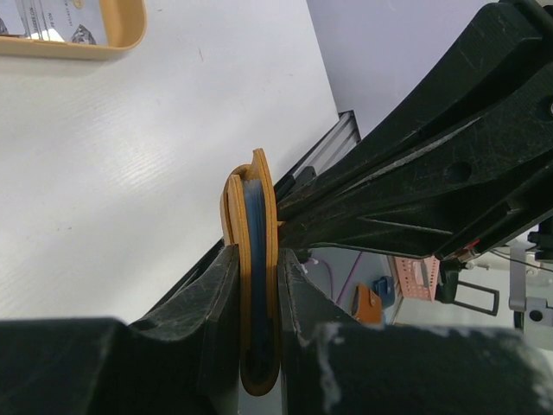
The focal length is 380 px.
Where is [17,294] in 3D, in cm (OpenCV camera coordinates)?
(-21.2, 7.1, 30.3)

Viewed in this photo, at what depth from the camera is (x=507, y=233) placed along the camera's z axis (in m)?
0.16

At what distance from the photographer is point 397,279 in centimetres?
104.4

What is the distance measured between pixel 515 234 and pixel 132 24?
1.203 ft

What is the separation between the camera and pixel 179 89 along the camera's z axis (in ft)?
1.43

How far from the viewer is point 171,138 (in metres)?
0.43

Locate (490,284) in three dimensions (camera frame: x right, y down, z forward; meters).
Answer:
(1.432, 0.518, 2.480)

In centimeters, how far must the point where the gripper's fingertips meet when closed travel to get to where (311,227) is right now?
2.4

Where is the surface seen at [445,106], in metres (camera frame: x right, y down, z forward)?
(0.061, -0.036, 0.135)

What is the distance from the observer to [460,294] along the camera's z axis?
2.56 meters

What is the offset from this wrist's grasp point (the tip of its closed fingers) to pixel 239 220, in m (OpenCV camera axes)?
(-0.008, -0.014, -0.026)

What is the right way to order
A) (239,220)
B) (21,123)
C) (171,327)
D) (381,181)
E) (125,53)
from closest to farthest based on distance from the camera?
(171,327), (239,220), (381,181), (21,123), (125,53)

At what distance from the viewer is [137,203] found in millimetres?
393

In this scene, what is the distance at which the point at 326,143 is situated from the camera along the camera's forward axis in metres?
0.71

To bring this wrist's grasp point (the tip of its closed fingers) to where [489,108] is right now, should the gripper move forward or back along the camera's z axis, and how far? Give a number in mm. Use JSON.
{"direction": "back", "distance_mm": 22}

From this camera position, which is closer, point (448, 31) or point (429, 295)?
point (448, 31)

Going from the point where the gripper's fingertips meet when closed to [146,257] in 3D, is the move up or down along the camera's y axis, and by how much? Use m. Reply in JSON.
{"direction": "down", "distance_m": 0.035}

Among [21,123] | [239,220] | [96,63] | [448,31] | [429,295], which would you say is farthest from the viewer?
[429,295]

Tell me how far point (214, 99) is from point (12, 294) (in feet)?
1.01

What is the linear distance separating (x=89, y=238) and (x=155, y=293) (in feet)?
0.32

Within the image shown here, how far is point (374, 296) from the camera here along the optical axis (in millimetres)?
847

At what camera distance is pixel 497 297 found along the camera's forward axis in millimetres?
2441

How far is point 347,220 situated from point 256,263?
0.188 ft

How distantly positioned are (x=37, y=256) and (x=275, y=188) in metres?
0.34

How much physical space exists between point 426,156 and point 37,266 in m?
0.32

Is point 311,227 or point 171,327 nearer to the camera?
point 171,327
